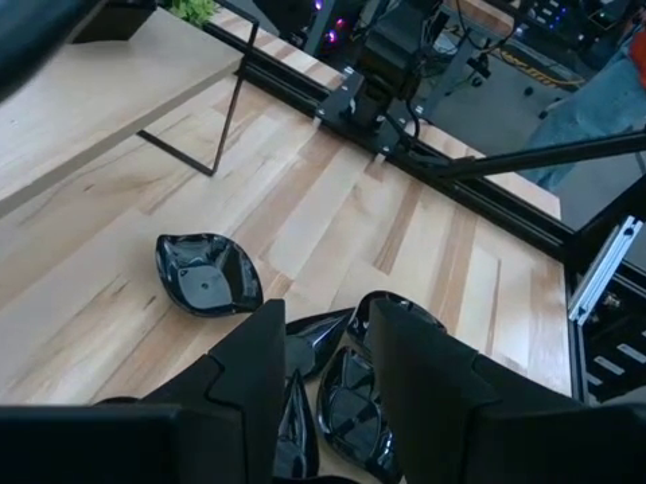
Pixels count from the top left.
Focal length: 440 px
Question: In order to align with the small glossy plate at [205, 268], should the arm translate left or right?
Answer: Left.

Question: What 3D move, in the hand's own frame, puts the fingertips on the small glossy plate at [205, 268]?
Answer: Left: 8.6 centimetres; down: 9.3 centimetres; forward: 25.5 centimetres.

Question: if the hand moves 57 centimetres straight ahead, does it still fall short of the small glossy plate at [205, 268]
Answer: No.

